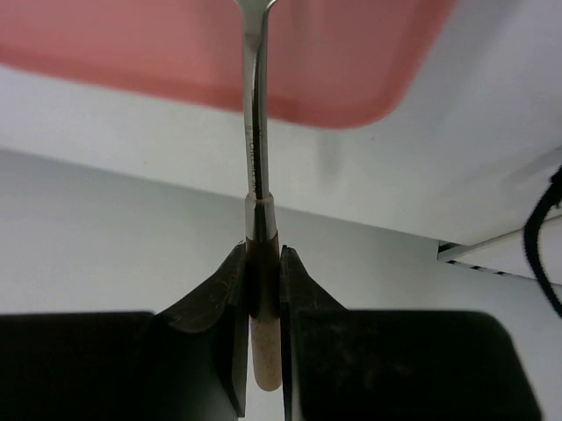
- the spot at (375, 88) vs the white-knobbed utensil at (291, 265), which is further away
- white-knobbed utensil not visible
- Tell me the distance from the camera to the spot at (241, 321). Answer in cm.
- approx. 9.8 centimeters
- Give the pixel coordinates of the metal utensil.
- (255, 132)
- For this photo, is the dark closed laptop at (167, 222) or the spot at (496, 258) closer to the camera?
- dark closed laptop not visible
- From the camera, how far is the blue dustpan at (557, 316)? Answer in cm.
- can't see any blue dustpan
